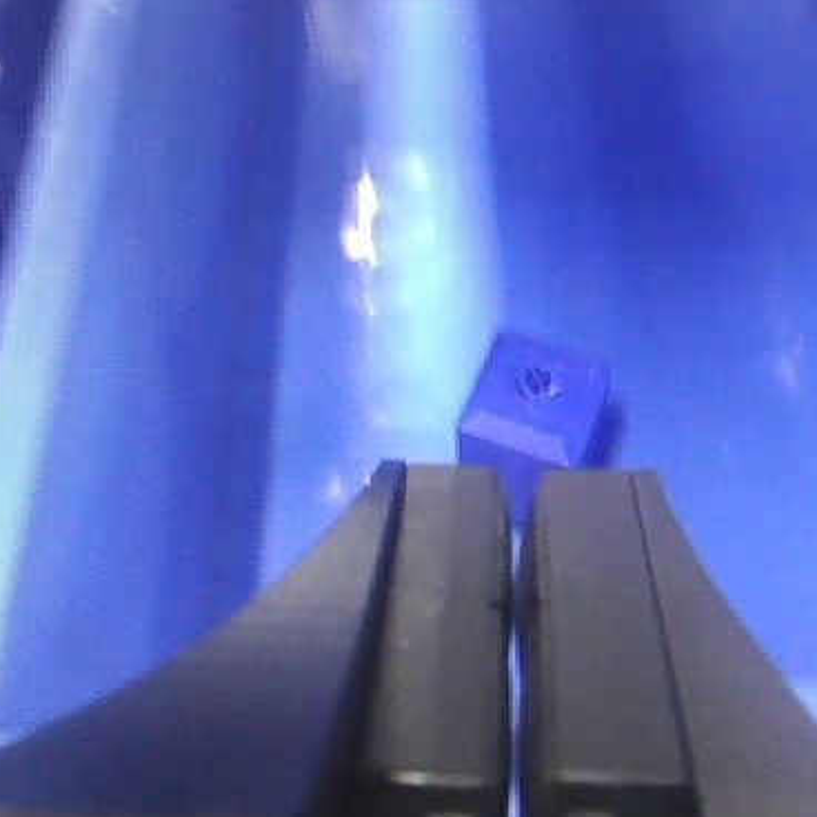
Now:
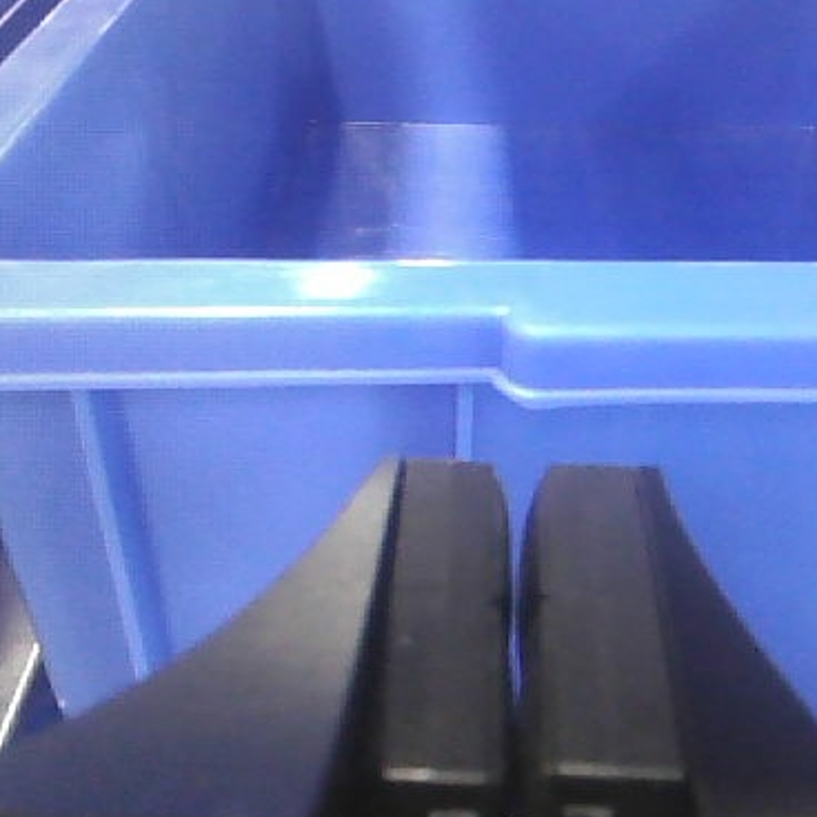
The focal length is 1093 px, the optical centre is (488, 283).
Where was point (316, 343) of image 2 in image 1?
hidden
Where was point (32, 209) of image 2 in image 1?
[54, 560]
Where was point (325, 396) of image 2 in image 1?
hidden
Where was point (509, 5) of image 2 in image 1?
out of view
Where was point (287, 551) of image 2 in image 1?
out of view
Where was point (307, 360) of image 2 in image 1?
hidden
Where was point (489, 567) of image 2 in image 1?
on the gripper
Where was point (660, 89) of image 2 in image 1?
out of view
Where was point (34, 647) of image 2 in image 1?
hidden
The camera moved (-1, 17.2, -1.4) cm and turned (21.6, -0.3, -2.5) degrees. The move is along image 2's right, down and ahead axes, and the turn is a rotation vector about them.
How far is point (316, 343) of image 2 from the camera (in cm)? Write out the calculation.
In image 1: hidden, so can't triangulate
Depth by eye ≈ 18.5 cm
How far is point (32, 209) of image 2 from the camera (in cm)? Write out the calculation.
In image 1: (54, 560)
Lens distortion: small
With the camera's turn undone = (54, 560) rotated by (-21.6, 0.3, 2.5) degrees = (-45, 1045)
Shift in y = 1045 - 209 = 836 px
Pixels from centre = 1045 - 283 = 762 px
Depth = (focal length × move down - pixels from centre × move ahead) / shift = (1093 × 17.2 - 762 × (-1.4)) / 836 = (18799.6 - (-1066.8)) / 836 = 19866.4 / 836 = 23.8 cm
